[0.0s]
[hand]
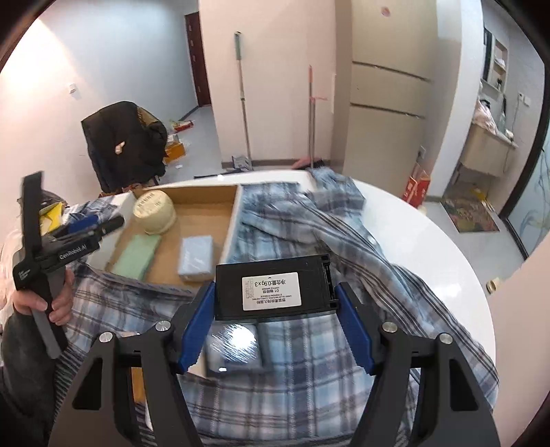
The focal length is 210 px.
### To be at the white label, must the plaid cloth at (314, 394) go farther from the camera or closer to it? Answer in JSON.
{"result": "closer"}

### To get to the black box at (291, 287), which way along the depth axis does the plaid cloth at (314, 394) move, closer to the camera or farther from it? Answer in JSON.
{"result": "closer"}

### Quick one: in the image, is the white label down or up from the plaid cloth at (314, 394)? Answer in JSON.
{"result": "up"}

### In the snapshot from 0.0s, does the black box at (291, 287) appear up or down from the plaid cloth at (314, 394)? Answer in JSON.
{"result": "up"}

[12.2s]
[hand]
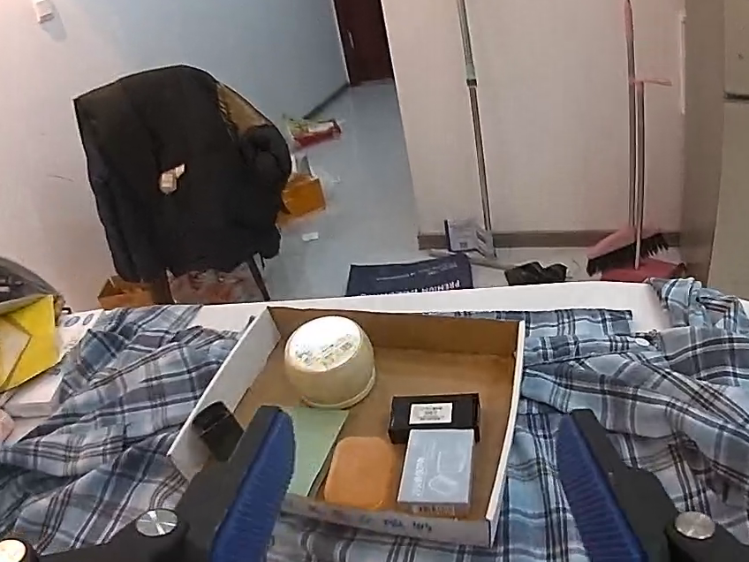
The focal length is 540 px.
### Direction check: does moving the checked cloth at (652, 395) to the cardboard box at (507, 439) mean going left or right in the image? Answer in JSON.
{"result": "left"}

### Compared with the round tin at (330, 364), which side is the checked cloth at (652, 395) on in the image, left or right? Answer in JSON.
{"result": "right"}

